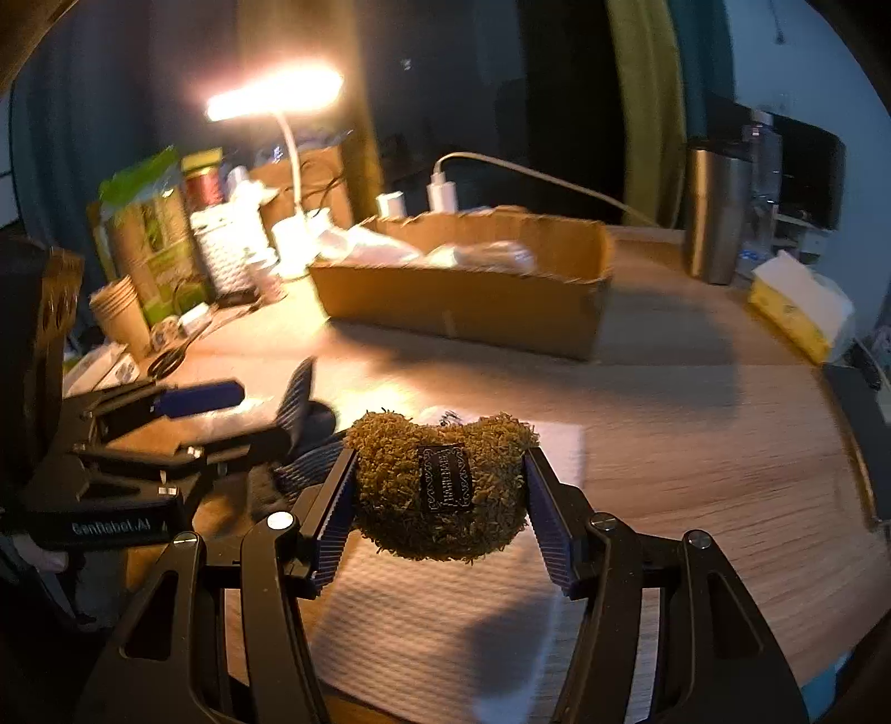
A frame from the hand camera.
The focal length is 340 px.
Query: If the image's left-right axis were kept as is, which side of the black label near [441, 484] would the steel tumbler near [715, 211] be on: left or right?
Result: right
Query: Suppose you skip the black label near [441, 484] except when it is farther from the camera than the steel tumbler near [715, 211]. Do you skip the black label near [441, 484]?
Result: yes
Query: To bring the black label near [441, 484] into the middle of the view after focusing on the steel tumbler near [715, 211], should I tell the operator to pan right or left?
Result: left
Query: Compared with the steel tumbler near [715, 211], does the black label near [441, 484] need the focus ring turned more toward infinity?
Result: no
